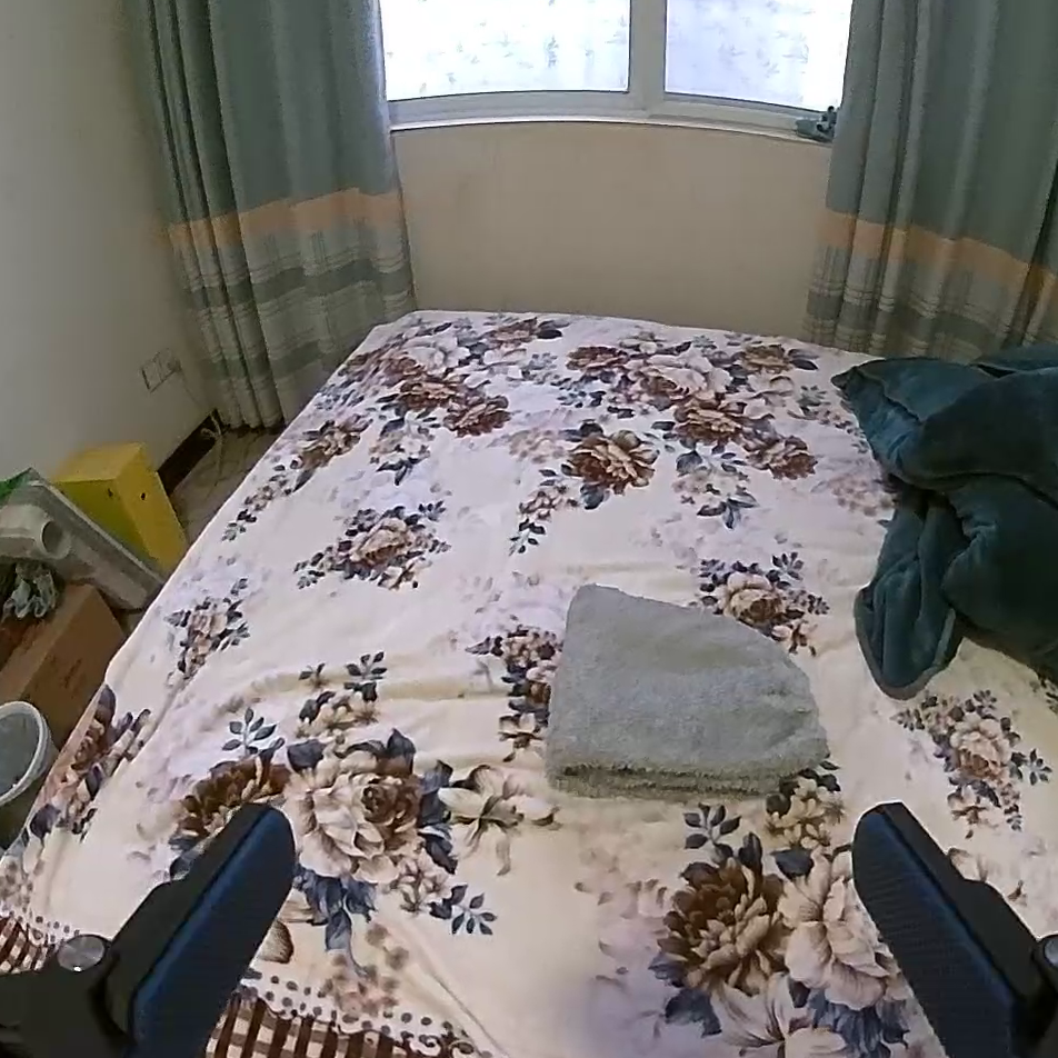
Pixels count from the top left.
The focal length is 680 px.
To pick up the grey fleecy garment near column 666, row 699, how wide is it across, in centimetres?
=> 31.5 cm
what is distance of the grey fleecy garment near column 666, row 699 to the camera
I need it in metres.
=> 0.738 m
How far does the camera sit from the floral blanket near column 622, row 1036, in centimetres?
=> 55.6 cm
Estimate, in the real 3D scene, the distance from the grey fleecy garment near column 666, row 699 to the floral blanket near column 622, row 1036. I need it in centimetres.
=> 36.2 cm
